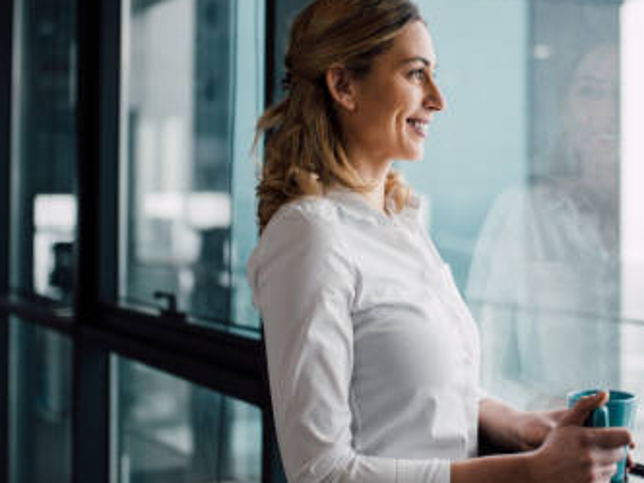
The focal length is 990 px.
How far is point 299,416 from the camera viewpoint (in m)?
1.13

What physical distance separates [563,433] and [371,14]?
561mm

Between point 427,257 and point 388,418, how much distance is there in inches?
8.8

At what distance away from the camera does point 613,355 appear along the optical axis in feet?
6.09

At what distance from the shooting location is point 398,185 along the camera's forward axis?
141 cm

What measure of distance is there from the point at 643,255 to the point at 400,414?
0.90 m

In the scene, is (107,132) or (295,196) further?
(107,132)

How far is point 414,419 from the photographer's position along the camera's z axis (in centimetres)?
120

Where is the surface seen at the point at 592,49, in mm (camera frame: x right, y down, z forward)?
(481, -341, 1719)

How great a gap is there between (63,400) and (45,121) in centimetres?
104

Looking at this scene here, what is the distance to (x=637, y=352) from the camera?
2.26 metres

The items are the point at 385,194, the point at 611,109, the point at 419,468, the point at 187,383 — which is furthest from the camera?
the point at 187,383

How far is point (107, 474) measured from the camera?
9.50ft

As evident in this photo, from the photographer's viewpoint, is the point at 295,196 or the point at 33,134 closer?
the point at 295,196

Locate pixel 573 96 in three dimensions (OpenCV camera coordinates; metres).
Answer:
(0.45, -0.26, 1.74)

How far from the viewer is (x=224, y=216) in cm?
255

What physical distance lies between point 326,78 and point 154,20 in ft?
5.73

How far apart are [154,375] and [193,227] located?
0.40 m

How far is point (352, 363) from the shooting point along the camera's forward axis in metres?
1.18

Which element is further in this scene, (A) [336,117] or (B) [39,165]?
(B) [39,165]

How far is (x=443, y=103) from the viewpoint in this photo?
1.33 m

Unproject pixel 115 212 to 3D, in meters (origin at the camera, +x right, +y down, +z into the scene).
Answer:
(-0.59, -0.09, 2.91)

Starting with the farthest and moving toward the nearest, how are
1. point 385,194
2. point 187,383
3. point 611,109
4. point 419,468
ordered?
point 187,383 → point 611,109 → point 385,194 → point 419,468
